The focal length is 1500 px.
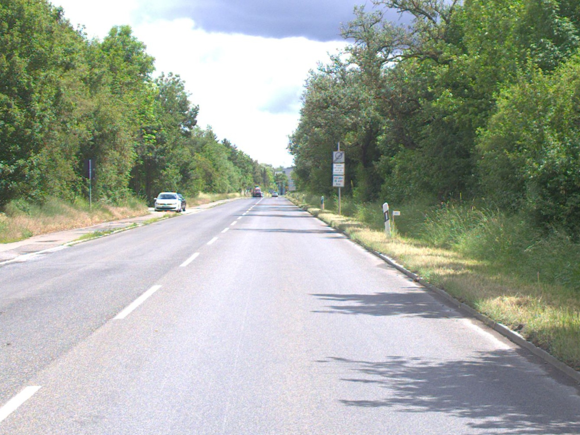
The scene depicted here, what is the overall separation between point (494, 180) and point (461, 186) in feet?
31.8

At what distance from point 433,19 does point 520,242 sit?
84.3 feet

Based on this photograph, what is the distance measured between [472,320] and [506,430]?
27.2ft

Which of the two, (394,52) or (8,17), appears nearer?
(8,17)

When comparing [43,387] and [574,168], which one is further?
[574,168]

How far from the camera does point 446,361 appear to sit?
44.6 feet

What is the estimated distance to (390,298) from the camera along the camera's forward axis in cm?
2106

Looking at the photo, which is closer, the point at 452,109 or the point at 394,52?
the point at 452,109

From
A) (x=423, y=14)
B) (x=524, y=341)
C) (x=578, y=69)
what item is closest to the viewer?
(x=524, y=341)

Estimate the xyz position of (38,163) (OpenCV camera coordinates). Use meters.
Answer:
(-9.10, -1.94, 54.37)

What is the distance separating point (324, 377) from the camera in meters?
12.2

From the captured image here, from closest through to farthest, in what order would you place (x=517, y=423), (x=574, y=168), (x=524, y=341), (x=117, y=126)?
1. (x=517, y=423)
2. (x=524, y=341)
3. (x=574, y=168)
4. (x=117, y=126)

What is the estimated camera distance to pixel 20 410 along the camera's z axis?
34.0 ft

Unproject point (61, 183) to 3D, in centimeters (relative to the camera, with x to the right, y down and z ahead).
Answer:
(-969, -141, 6356)

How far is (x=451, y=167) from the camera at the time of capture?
178 feet

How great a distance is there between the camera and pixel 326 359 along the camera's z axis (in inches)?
533

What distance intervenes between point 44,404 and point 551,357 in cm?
525

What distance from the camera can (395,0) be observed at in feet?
185

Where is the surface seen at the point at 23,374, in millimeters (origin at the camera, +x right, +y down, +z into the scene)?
(-2206, 1293, 12428)

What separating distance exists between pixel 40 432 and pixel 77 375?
284 centimetres

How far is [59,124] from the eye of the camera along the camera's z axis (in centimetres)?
5516

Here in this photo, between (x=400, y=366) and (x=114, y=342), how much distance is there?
317 cm

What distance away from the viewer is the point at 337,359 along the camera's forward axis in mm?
13514
